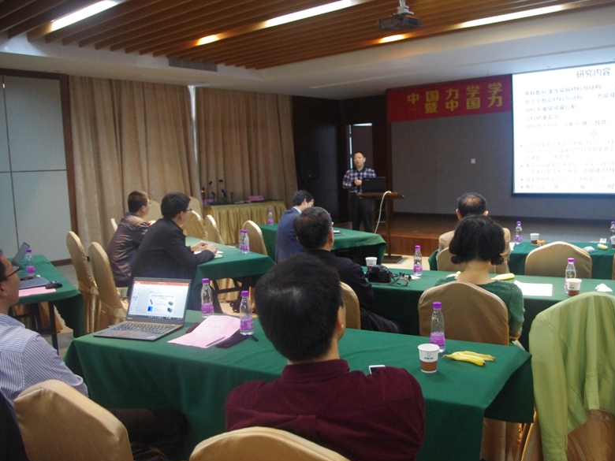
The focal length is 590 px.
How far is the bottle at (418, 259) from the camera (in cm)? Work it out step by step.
Opposite edges: (418, 245), (417, 277)
True size ≈ 21.3 cm
Size in the image = sqrt((418 - 417)^2 + (277 - 245)^2) = 32 px
Depth = focal length * true size / size in the image = 590 * 21.3 / 32 = 392.7 cm
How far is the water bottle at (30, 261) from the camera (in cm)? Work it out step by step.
Opposite edges: (26, 249), (31, 277)
True size ≈ 20.5 cm
Size in the image = sqrt((31 - 26)^2 + (277 - 249)^2) = 28 px
Depth = focal length * true size / size in the image = 590 * 20.5 / 28 = 432.0 cm
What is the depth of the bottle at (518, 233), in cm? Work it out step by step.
Opposite edges: (518, 221), (518, 243)
True size ≈ 19.9 cm
Size in the image = 243 - 221 = 22 px
Depth = focal length * true size / size in the image = 590 * 19.9 / 22 = 533.7 cm
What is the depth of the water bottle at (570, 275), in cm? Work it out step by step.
Opposite edges: (568, 257), (566, 291)
True size ≈ 19.1 cm
Size in the image = sqrt((568 - 566)^2 + (291 - 257)^2) = 34 px
Depth = focal length * true size / size in the image = 590 * 19.1 / 34 = 331.4 cm
